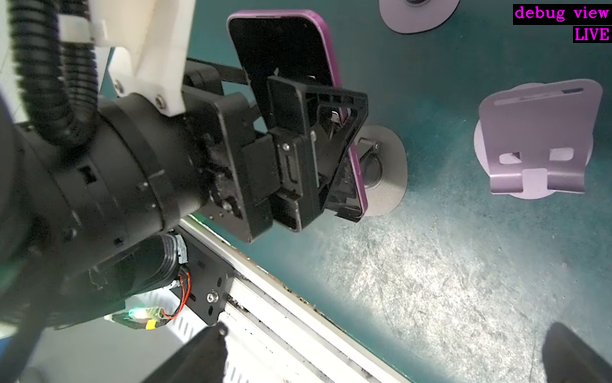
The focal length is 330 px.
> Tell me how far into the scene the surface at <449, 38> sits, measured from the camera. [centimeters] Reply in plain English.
26.2 centimetres or so.
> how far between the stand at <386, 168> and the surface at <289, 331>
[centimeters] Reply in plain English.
Straight line: 19.8 centimetres.
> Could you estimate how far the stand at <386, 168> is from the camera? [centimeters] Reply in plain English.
30.2 centimetres, roughly.
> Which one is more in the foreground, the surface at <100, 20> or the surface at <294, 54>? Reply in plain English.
The surface at <100, 20> is the nearer one.
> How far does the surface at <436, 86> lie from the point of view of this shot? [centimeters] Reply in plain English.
27.2 centimetres from the camera.
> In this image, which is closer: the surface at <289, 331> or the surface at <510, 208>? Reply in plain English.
Looks like the surface at <510, 208>.
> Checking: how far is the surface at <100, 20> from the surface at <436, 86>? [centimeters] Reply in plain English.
That's roughly 23.6 centimetres.
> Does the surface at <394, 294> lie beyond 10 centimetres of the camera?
Yep
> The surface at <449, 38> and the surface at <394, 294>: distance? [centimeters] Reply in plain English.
Around 22.6 centimetres, point to point.
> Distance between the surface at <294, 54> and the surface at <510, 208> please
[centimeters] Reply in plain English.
About 19.9 centimetres apart.
